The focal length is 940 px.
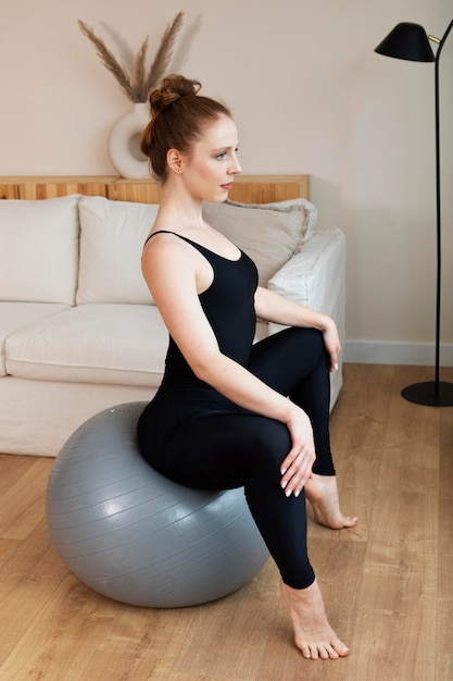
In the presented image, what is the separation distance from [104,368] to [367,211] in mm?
1480

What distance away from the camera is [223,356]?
2.02 m

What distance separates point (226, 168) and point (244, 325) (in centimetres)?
38

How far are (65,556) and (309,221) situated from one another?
1.62 m

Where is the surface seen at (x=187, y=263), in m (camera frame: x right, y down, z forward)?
(-0.09, -0.17, 2.05)

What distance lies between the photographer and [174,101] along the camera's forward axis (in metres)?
2.12

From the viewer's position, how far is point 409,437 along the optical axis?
10.7 ft

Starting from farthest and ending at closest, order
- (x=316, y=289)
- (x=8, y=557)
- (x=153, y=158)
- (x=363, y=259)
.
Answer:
(x=363, y=259) → (x=316, y=289) → (x=8, y=557) → (x=153, y=158)

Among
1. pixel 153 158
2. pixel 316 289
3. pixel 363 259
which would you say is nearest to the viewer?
pixel 153 158

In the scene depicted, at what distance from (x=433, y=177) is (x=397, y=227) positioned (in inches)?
10.0

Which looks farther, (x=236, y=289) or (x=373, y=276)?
(x=373, y=276)

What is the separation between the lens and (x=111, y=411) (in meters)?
2.43

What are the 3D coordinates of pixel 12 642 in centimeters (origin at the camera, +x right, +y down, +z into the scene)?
(-49, 69, 216)

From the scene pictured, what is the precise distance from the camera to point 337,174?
13.0 feet

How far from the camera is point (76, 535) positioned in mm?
2189

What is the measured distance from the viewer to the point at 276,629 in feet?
7.16

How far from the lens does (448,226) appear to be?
391 cm

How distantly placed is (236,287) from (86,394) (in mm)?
1136

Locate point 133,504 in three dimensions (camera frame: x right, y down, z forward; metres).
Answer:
(-0.21, 0.37, 2.15)

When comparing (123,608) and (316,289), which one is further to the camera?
(316,289)

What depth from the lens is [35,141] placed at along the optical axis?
166 inches

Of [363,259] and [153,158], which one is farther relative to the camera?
[363,259]

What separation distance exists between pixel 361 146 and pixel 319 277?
1.02 meters
